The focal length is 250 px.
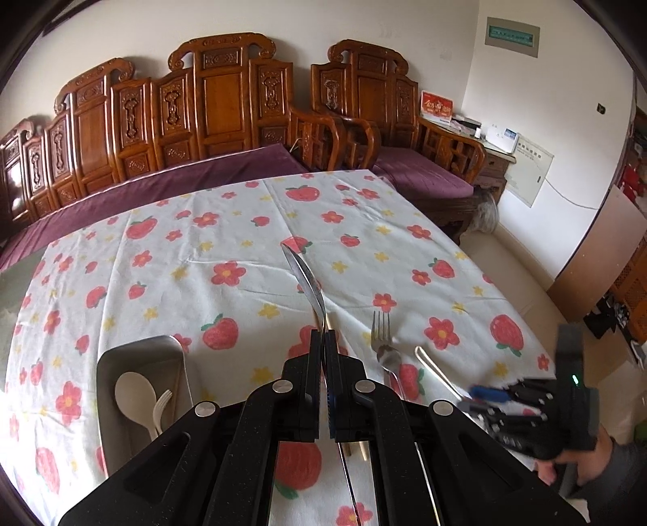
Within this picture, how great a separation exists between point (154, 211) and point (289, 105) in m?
0.893

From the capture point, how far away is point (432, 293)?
1.238ft

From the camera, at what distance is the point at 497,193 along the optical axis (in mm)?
1365

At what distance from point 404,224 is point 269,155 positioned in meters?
0.773

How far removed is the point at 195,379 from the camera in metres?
0.245

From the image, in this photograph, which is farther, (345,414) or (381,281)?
(381,281)

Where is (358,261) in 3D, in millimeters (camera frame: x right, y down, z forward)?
(58, -24, 413)

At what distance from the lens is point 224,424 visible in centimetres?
6.5

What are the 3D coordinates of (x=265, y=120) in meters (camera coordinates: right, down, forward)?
(-0.281, -0.750, 1.019)

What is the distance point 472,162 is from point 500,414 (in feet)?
4.233

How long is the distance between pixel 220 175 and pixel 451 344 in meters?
0.926

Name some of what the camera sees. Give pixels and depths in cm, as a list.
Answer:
- grey rectangular tray [141,355]: 22.1 cm
- white tablecloth [225,226]: 45.1 cm

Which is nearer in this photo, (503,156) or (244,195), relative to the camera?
(244,195)

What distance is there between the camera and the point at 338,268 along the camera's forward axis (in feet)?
1.302

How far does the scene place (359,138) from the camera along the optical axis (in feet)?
2.768

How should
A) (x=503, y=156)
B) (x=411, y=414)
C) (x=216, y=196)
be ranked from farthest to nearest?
(x=503, y=156)
(x=216, y=196)
(x=411, y=414)

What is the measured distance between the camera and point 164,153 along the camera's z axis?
0.904 m

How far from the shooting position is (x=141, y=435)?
0.182 meters
